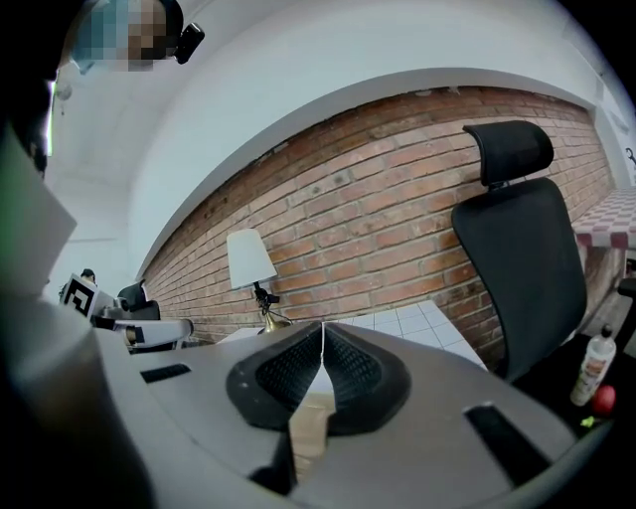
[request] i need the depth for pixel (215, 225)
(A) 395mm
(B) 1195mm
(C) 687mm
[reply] C
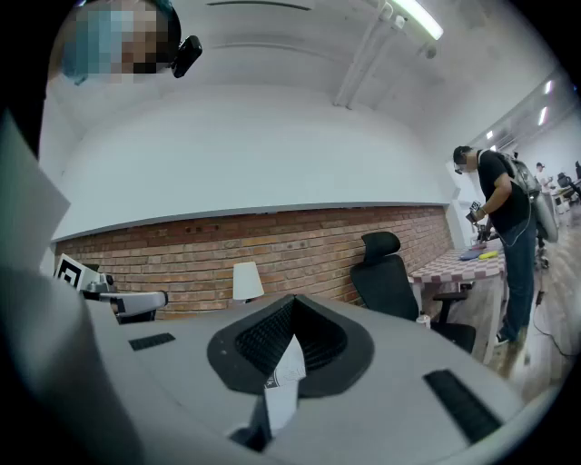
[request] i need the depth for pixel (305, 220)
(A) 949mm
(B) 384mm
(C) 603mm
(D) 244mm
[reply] A
